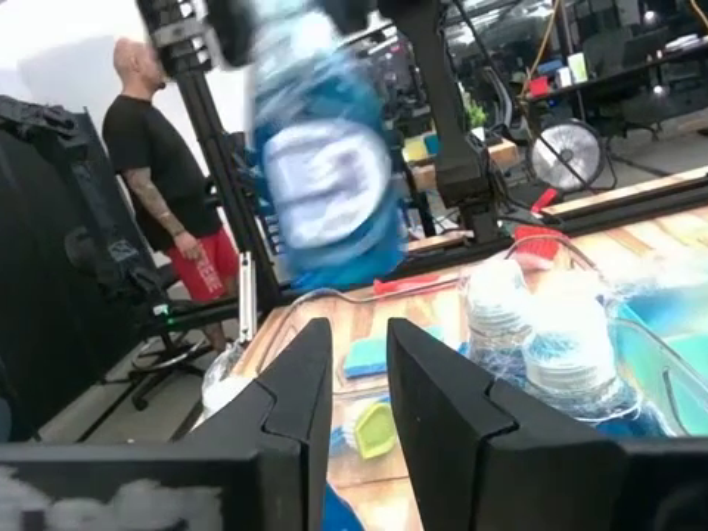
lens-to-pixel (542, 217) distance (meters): 0.77
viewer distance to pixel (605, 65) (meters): 3.63
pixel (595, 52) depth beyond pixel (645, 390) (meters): 3.26
